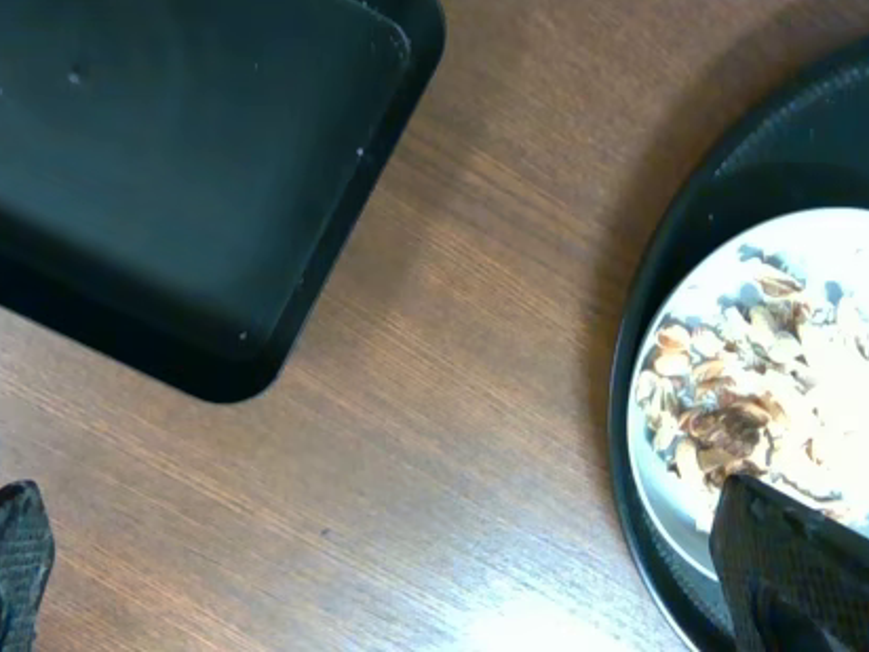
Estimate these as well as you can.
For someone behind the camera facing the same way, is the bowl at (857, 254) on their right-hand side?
Yes
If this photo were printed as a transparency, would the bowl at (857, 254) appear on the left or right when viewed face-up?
Right
